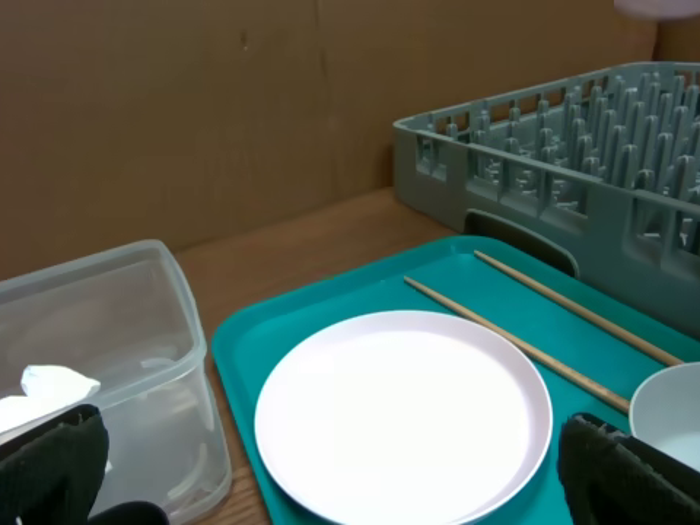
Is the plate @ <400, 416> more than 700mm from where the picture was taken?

Nope.

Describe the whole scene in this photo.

A teal tray on a wooden surface holds an empty white plate, a pair of chopsticks and a white cup or bowl. A grey dish rack with rows of pegs stands behind it on the right, and a clear plastic container with something white and crumpled inside is on the left. Dark gripper fingers show at the bottom corners.

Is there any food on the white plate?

No, it's empty.

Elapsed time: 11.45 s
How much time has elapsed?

The elapsed time is 11.45 seconds.

